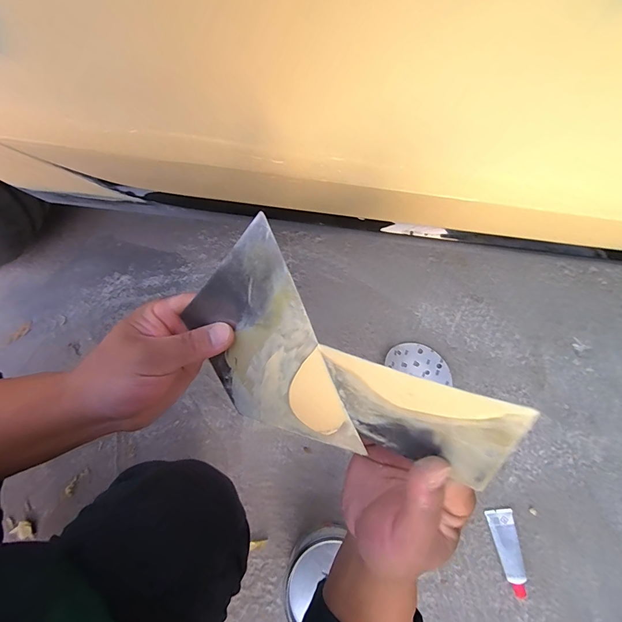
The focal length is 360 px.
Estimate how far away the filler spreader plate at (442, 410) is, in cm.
20.9
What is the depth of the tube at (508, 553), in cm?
59.6
